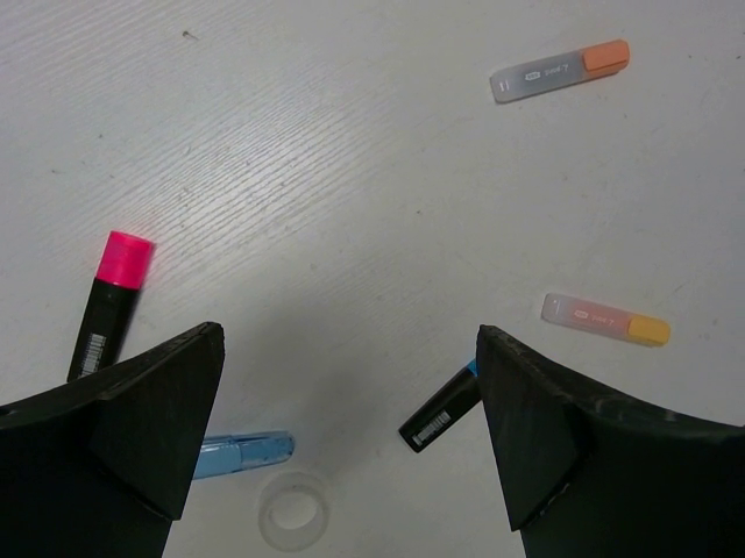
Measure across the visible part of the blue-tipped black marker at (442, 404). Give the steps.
Physical span ≈ 2.6 cm
Edges: (434, 395), (457, 420)
Apparent span = √((457 − 434)² + (420 − 395)²) = 34 px
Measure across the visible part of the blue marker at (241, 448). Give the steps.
Physical span ≈ 2.5 cm
Edges: (239, 434), (245, 470)
Apparent span = √((245 − 239)² + (470 − 434)²) = 36 px
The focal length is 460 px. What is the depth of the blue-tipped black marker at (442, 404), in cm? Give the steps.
Depth = focal length × physical span / apparent span = 460 × 2.6 / 34 = 35.2 cm
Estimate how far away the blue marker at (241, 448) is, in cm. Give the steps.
Depth = focal length × physical span / apparent span = 460 × 2.5 / 36 = 31.9 cm
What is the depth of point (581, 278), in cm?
38.1
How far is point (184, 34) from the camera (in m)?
0.302
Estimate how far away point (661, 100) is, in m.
0.385
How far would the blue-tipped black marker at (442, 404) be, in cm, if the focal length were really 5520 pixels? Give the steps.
Depth = focal length × physical span / apparent span = 5520 × 2.6 / 34 = 422.1 cm
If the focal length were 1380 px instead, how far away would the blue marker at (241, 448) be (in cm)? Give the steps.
Depth = focal length × physical span / apparent span = 1380 × 2.5 / 36 = 95.8 cm
